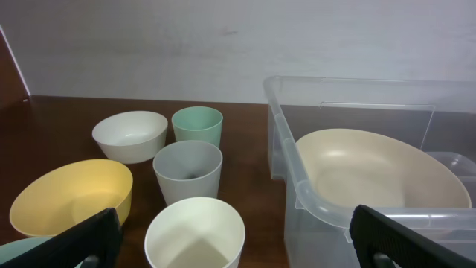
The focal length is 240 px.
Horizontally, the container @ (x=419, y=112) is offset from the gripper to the right.
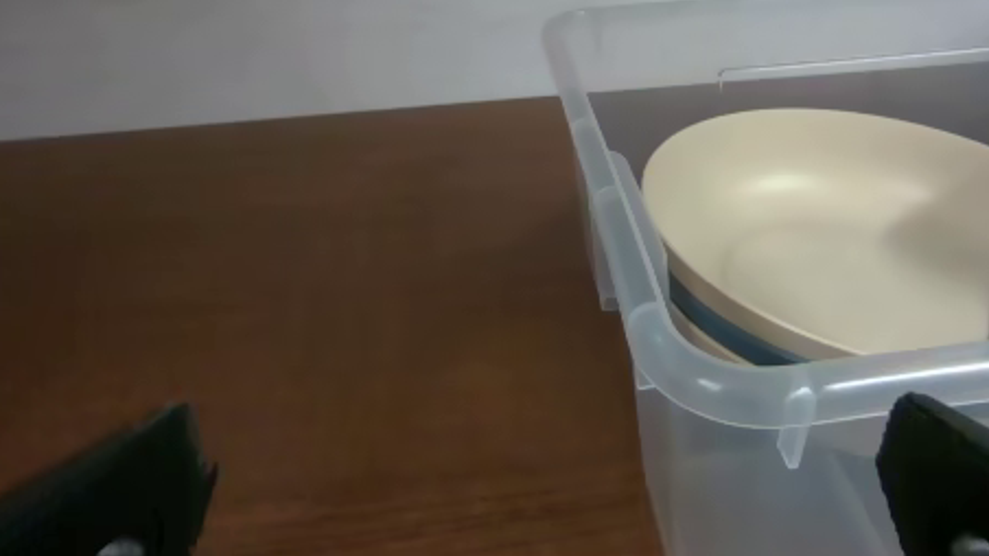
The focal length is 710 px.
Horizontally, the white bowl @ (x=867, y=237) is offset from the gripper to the right.
